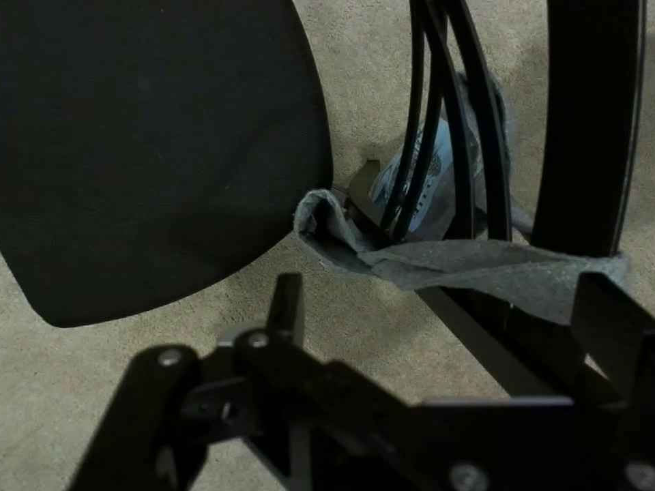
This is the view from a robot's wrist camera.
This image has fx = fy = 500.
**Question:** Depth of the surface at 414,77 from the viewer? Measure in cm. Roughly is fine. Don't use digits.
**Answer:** thirty-eight centimetres

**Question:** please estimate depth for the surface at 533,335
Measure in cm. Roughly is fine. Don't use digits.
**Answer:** twenty-two centimetres

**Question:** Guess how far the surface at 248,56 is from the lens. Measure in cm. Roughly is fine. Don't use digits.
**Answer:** fifty-five centimetres

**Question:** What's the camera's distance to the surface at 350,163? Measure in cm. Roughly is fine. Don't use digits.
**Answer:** one hundred seven centimetres

